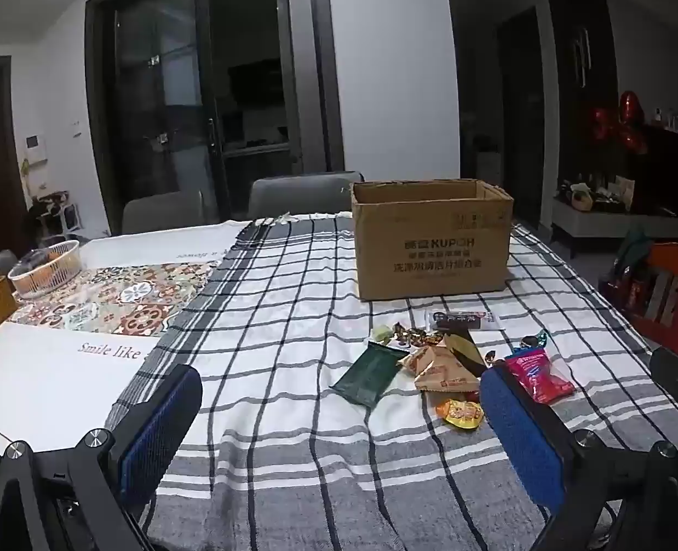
Operator: Can you tell how far point (368, 77) is from the camera in m?
Robot: Around 1.42 m
Operator: Estimate how far from the lens point (620, 174) is. Use m.
Robot: Around 2.00 m
Operator: I'd like to know which is nearer the camera: point (246, 92) or point (533, 126).
Robot: Point (533, 126)
Operator: Camera-to-point (167, 120) range in m?
Robot: Around 1.65 m
Operator: the camera and point (197, 177) more than 3 m apart?
Robot: No
Operator: what is distance of point (490, 332) to the camera
Use m.
Robot: Around 0.41 m
Operator: Point (197, 177) to point (490, 332), how far in m?
Robot: Around 1.86 m
